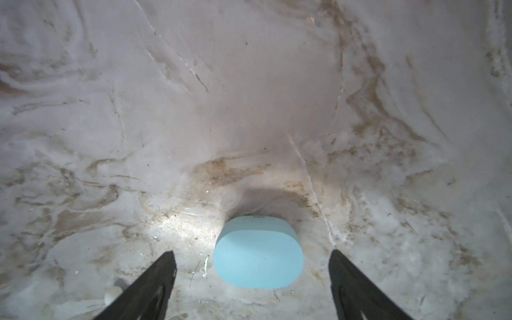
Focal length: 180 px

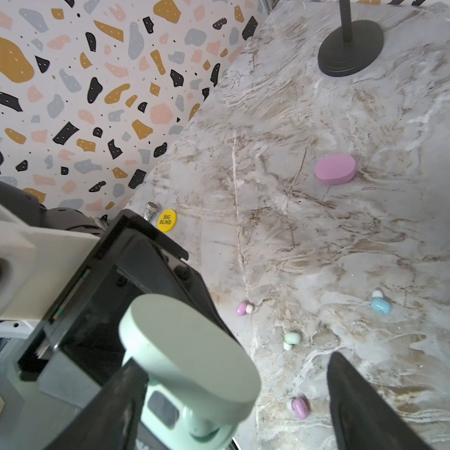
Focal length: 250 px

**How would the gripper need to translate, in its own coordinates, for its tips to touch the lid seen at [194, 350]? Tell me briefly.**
That's 1.6 cm left, 0.9 cm up and 0.1 cm back.

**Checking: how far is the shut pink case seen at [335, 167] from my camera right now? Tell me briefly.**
Somewhere near 39.0 cm.

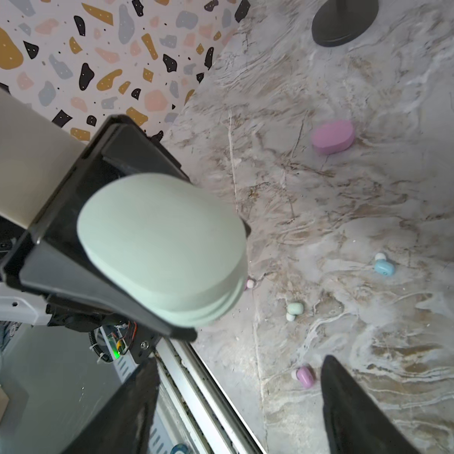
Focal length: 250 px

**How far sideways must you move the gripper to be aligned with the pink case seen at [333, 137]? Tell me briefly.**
Around 13.8 cm right.

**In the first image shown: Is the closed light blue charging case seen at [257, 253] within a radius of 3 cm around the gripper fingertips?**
Yes.

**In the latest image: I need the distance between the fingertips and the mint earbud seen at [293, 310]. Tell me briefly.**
Distance is 25.9 cm.

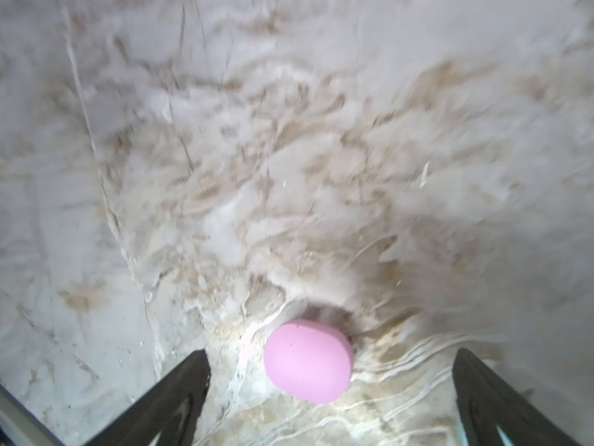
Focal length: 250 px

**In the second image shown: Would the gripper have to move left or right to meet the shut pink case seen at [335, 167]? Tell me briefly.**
Right for the shut pink case seen at [335, 167].

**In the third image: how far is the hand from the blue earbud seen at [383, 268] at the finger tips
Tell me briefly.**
Close to 27.0 cm.

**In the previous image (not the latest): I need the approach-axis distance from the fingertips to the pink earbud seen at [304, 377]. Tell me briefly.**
That'd be 13.6 cm.

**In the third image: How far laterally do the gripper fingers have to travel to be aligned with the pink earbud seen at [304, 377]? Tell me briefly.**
Probably 7.7 cm right.

